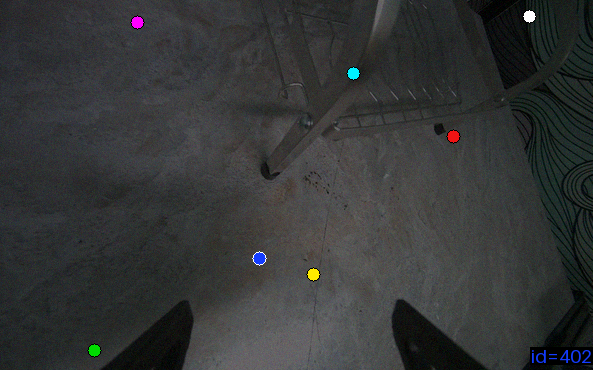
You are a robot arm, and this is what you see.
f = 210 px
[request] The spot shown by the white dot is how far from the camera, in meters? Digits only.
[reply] 0.549
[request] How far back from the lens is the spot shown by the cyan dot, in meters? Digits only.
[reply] 0.080
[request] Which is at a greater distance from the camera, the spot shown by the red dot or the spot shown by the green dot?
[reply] spot shown by the red dot
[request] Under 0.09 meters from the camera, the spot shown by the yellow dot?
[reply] no
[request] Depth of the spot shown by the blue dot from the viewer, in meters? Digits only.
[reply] 0.168
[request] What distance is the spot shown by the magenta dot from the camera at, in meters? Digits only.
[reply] 0.157
